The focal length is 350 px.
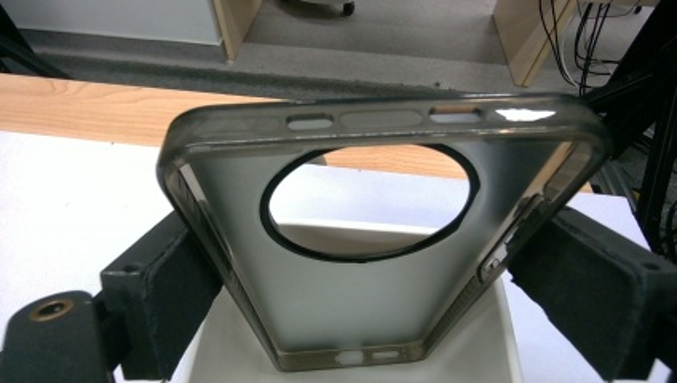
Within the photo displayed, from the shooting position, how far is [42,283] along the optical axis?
209 mm

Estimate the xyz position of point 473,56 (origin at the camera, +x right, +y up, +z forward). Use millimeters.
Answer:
(576, 572, 1467)

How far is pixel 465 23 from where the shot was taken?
1.635 metres

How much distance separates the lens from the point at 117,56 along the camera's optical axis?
4.604 ft

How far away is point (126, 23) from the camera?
1317 mm

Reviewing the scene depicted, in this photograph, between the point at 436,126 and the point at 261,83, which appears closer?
the point at 436,126

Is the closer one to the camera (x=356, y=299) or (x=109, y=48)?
(x=356, y=299)

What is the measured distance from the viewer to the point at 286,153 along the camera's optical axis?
5.4 cm

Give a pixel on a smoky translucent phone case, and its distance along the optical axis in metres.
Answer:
[360, 305], 0.106 metres

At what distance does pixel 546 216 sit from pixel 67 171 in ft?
1.027

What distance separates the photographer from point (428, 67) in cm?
141.5

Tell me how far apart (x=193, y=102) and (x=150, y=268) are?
1.025ft

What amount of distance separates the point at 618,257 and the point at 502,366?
0.193ft

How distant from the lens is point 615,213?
235mm

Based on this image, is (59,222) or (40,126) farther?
(40,126)

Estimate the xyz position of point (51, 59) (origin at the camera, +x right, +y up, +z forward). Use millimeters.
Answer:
(-1139, 523, 1372)

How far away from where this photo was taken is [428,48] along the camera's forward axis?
4.918 ft

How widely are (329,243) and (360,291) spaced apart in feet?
0.076
